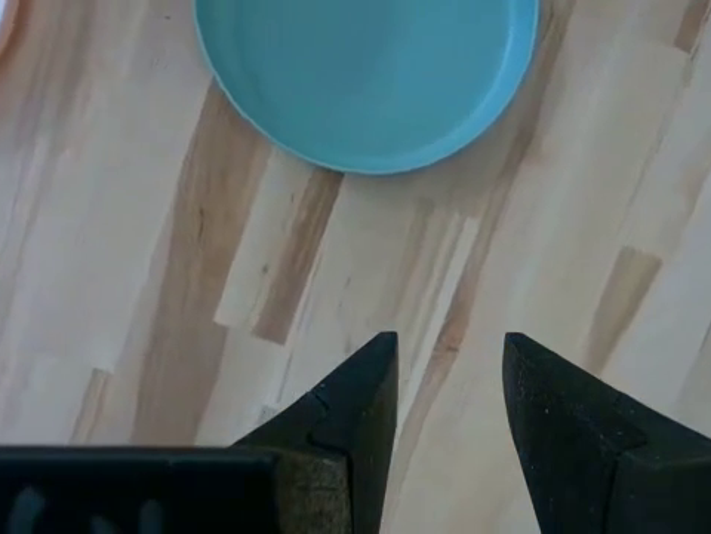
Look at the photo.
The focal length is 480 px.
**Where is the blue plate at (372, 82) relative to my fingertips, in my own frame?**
left 3.5 cm; up 6.3 cm; forward 20.3 cm

